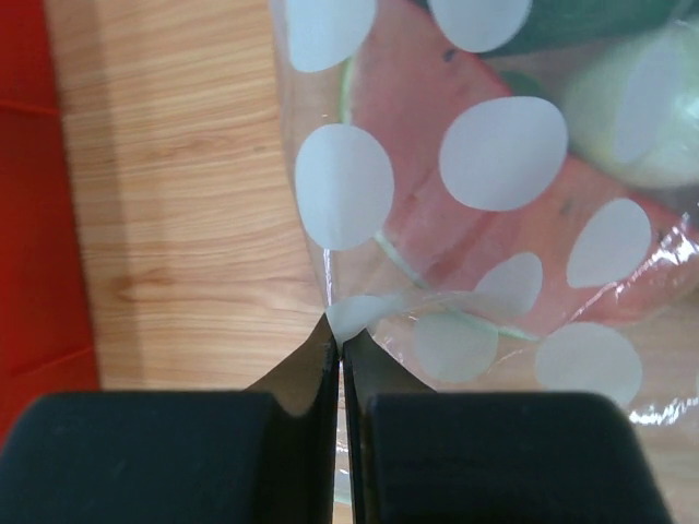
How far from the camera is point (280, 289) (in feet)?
0.759

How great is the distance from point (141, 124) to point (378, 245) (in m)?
0.162

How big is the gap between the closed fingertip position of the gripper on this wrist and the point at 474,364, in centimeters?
7.8

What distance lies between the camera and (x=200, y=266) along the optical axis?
0.805 feet

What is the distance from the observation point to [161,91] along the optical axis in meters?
0.236

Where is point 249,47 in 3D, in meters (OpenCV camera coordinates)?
(-0.049, -0.109, 0.216)

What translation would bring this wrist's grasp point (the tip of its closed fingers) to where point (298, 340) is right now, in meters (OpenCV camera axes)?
(-0.024, 0.024, 0.083)

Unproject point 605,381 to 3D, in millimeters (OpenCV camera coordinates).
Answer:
(113, 53, 181)

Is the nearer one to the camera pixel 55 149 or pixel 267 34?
pixel 267 34

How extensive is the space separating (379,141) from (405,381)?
12.8 cm

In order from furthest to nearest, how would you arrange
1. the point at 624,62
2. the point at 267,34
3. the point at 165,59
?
the point at 165,59, the point at 267,34, the point at 624,62

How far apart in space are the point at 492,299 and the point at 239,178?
143 mm

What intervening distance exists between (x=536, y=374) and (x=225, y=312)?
0.166 m

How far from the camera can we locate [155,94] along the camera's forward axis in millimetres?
238

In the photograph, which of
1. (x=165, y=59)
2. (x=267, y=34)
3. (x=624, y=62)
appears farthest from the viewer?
(x=165, y=59)

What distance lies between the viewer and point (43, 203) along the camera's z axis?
0.244 m

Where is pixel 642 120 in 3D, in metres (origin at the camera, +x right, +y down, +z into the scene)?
(0.116, -0.054, 0.162)

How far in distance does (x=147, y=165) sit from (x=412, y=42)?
0.535 ft

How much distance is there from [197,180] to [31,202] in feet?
0.313

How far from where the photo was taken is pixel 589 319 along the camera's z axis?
0.180 metres

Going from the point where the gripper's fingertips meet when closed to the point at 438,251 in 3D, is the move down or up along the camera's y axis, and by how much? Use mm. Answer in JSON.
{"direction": "up", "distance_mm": 24}

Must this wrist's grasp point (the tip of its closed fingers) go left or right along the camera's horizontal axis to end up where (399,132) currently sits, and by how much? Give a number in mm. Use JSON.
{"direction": "right", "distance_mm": 25}

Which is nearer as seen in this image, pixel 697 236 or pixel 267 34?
pixel 697 236

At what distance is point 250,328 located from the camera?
241 mm

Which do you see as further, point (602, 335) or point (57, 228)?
point (57, 228)

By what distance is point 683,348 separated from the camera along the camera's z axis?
6.85 inches

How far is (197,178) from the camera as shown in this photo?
0.237 m
